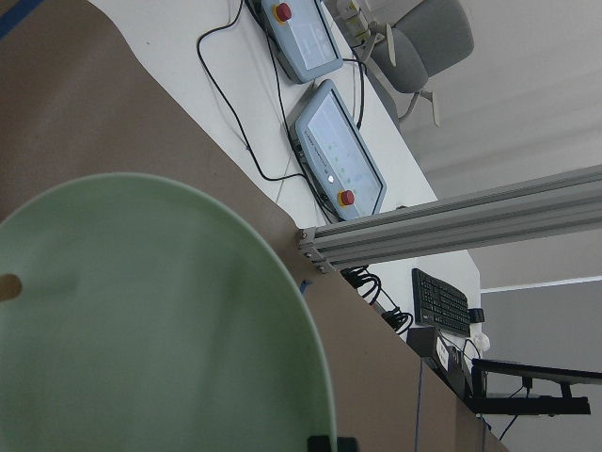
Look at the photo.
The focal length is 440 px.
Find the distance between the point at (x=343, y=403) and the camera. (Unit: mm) around 605 mm
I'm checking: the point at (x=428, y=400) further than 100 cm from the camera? no
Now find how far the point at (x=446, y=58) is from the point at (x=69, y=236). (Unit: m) around 2.237 m
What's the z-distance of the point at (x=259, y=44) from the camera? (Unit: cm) around 78.1 cm
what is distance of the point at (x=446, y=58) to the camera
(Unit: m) around 2.114 m
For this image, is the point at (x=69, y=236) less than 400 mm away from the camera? yes
